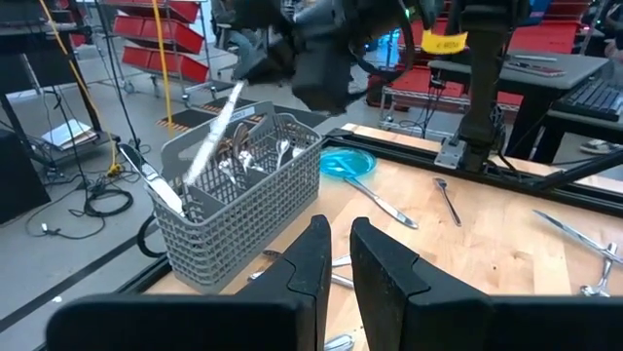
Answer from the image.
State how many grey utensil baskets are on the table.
There is one grey utensil basket.

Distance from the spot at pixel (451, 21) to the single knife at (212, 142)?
Around 42 cm

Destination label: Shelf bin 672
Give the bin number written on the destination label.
Bin 672

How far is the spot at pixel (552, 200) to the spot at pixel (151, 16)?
Around 381 cm

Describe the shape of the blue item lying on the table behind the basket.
Round and shallow

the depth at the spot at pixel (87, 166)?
Around 239 cm

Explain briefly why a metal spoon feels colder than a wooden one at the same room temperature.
Metal conducts heat away from your hand faster than wood does.

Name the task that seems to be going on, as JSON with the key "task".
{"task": "sorting cutlery into a basket"}

